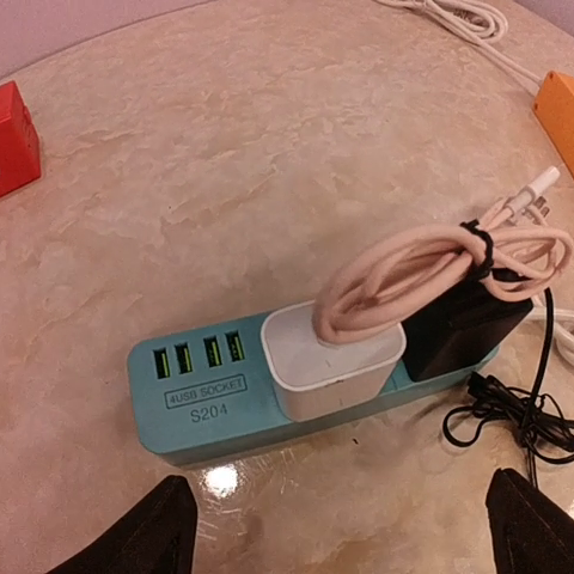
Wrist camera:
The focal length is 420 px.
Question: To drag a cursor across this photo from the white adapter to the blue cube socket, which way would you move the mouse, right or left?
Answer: Left

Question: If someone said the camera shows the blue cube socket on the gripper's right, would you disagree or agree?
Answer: Disagree

